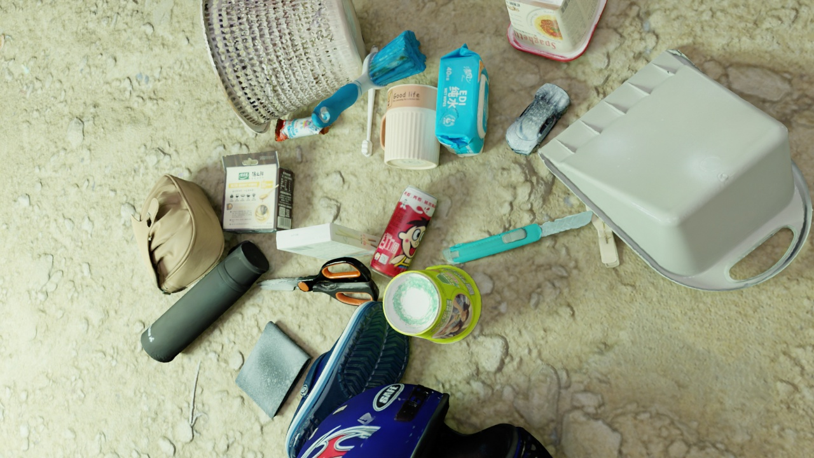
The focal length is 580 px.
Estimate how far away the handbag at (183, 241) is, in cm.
96.8
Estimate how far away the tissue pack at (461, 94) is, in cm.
80.9
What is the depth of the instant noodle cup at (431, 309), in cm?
77.5
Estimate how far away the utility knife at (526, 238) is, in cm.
78.2
